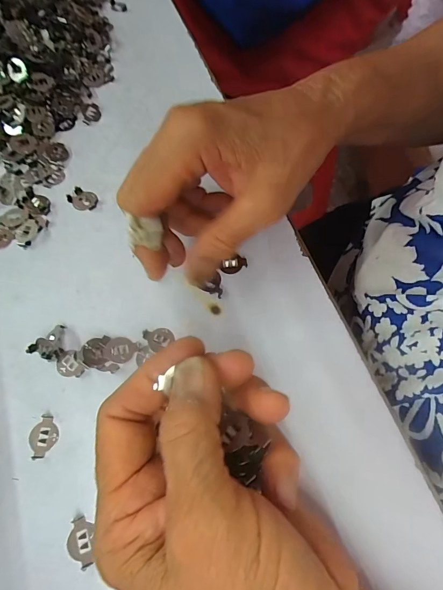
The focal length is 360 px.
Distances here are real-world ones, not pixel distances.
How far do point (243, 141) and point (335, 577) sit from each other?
0.182 metres

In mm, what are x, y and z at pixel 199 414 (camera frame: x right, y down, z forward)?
(-8, 42, 128)

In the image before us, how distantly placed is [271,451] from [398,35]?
2153 millimetres

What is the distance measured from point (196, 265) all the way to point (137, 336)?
0.203 ft

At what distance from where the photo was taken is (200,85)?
326mm

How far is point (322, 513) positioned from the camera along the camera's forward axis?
0.624 feet

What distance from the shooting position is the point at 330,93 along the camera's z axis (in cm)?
19.6

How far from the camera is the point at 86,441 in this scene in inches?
8.06

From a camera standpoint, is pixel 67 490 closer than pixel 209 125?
No

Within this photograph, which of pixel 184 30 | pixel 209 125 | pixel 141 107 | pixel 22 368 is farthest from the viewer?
pixel 184 30

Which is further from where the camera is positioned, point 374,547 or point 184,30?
point 184,30

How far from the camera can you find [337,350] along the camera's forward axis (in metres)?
0.224

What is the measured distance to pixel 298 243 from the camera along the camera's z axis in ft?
0.835

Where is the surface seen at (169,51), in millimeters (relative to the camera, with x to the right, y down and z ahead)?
(-49, -228, 340)

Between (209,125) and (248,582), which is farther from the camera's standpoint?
(209,125)

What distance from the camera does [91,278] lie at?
0.810 ft

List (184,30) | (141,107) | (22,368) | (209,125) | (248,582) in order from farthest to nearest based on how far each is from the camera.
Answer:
(184,30) → (141,107) → (22,368) → (209,125) → (248,582)

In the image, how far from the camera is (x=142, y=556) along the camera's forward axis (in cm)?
11.9

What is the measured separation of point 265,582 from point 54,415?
156 mm

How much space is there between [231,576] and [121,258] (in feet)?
0.645

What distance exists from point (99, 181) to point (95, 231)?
0.150ft

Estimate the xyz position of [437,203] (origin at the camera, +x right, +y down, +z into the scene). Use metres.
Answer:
(0.130, -0.055, 0.218)

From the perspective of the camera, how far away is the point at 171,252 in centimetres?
22.8
